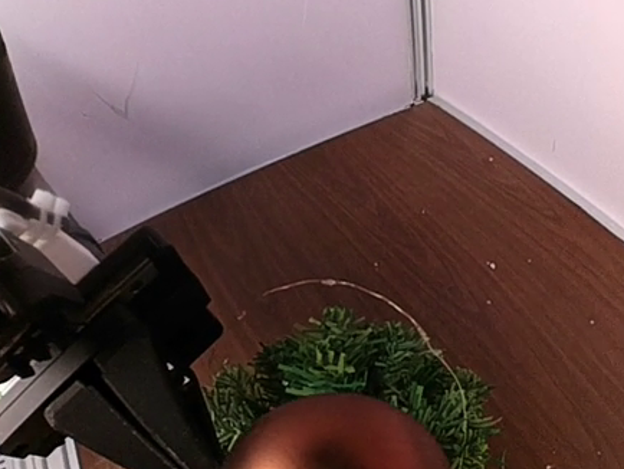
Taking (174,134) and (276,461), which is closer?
(276,461)

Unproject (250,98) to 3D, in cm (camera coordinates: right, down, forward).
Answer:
(-9.8, -21.6, 75.5)

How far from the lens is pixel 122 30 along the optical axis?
1.958ft

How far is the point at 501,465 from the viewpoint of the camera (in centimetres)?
38.8

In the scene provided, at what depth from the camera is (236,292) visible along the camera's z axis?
0.59 meters

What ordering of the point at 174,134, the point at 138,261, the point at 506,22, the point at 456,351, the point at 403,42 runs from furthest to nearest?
the point at 403,42 → the point at 174,134 → the point at 506,22 → the point at 456,351 → the point at 138,261

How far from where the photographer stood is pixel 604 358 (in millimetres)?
442

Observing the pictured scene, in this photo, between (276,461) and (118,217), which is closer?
(276,461)

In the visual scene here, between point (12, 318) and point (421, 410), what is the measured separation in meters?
0.18

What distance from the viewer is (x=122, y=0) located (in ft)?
1.88

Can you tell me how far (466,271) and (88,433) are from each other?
19.34 inches

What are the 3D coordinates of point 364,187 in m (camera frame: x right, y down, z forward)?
(0.075, -0.067, 0.696)

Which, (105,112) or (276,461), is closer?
(276,461)

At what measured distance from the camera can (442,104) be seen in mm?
838

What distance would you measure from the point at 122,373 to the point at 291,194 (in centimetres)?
57.6

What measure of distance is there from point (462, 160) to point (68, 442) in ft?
2.15

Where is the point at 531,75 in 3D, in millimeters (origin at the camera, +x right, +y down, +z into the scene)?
(315, -232, 633)

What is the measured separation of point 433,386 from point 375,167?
0.52 meters

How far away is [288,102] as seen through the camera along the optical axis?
0.79 meters

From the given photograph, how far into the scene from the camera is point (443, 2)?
2.396 ft

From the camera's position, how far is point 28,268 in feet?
0.30

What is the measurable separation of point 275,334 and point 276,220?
18.8 cm

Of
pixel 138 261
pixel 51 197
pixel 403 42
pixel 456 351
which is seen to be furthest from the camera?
pixel 403 42
